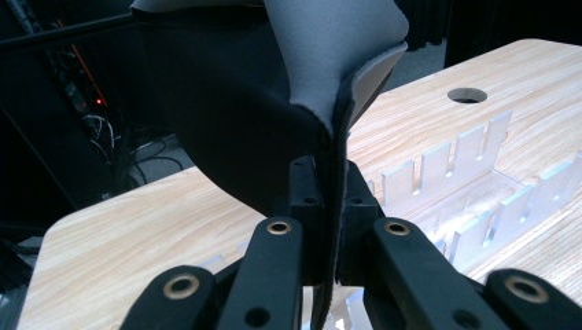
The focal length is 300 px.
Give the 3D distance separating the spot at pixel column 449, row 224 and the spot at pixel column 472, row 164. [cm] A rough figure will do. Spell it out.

Six centimetres

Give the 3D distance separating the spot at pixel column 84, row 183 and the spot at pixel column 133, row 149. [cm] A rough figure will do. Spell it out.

Forty-eight centimetres

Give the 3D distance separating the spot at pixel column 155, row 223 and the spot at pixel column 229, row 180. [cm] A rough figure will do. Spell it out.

Eighteen centimetres

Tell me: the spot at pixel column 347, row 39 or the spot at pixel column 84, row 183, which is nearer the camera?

The spot at pixel column 347, row 39

